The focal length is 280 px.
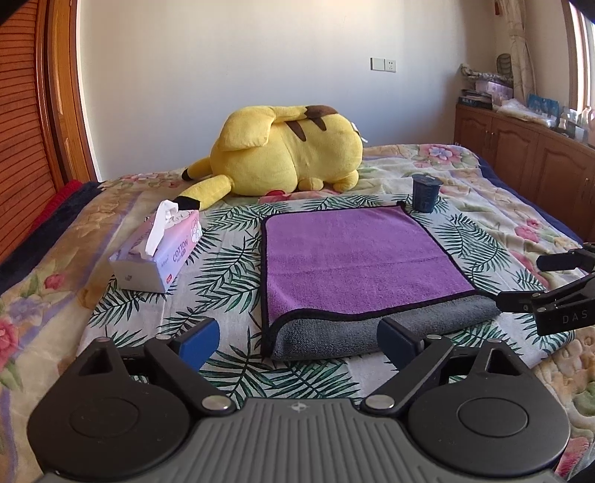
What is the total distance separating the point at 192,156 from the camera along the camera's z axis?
5.053 feet

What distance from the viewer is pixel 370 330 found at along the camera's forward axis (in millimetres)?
266

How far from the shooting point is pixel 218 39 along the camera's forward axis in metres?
1.158

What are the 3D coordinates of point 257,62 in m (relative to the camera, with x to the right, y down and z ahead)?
(-0.247, -1.109, 1.279)

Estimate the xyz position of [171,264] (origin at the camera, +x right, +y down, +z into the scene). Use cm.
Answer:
(-17.7, 1.0, 35.2)

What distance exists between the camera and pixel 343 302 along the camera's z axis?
32.0 centimetres

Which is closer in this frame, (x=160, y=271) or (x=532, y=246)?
(x=160, y=271)

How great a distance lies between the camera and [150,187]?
727 mm

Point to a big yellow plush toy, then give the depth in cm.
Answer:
(290,152), 62.7 cm

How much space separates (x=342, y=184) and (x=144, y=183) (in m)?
0.604

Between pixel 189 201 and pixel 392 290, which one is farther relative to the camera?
pixel 189 201

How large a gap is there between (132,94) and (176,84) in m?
0.296

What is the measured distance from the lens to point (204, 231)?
47.5cm

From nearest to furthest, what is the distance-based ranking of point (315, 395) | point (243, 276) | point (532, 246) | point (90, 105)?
point (315, 395), point (243, 276), point (532, 246), point (90, 105)

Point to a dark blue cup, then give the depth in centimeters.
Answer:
(426, 193), 50.2 centimeters

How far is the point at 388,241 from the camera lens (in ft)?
1.396

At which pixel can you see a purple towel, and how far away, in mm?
(353, 256), 395 mm

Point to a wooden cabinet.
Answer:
(528, 149)

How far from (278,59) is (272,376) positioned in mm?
1625

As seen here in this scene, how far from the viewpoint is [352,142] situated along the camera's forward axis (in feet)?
2.078

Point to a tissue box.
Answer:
[160,253]

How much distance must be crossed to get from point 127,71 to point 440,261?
184.9cm
